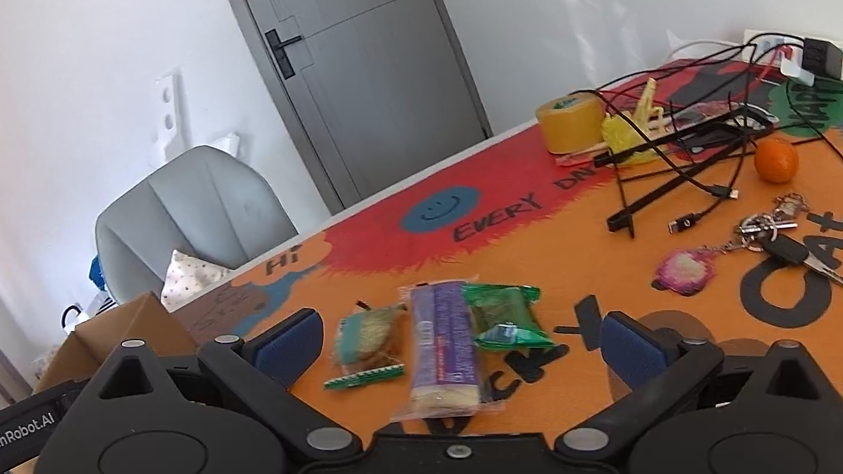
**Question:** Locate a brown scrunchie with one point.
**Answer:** No brown scrunchie visible

